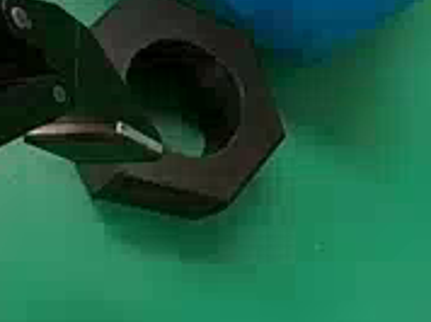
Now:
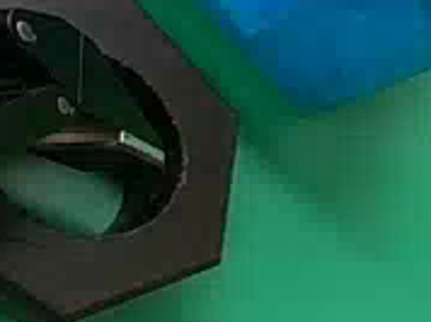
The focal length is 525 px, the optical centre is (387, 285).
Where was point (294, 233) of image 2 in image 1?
[305, 164]
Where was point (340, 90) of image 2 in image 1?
[321, 47]
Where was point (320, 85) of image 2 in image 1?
[306, 45]
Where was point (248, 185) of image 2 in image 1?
hidden
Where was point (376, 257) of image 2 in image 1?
[376, 177]
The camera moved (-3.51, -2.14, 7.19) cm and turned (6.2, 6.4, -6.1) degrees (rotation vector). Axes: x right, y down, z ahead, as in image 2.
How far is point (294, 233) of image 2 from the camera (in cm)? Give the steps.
In image 1: (305, 164)
Lens distortion: small
Corrected for the turn = (305, 164) rotated by (-6.2, -6.4, 6.1) degrees = (256, 209)
Disparity in x = 256 − 294 = -38 px
Pixels from centre = 256 − 387 = -131 px
Depth = (focal length × move right − pixels from centre × move ahead) ÷ disparity = (525 × (-3.51) − (-131) × 7.19) ÷ (-38) = (-1842.75 − (-941.89)) ÷ (-38) = -900.86 ÷ (-38) = 23.7 cm
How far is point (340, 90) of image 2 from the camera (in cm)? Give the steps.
In image 1: (321, 47)
Lens distortion: small
Corrected for the turn = (321, 47) rotated by (-6.2, -6.4, 6.1) degrees = (287, 101)
Disparity in x = 287 − 340 = -53 px
Pixels from centre = 287 − 387 = -100 px
Depth = (focal length × move right − pixels from centre × move ahead) ÷ disparity = (525 × (-3.51) − (-100) × 7.19) ÷ (-53) = (-1842.75 − (-719)) ÷ (-53) = -1123.75 ÷ (-53) = 21.2 cm
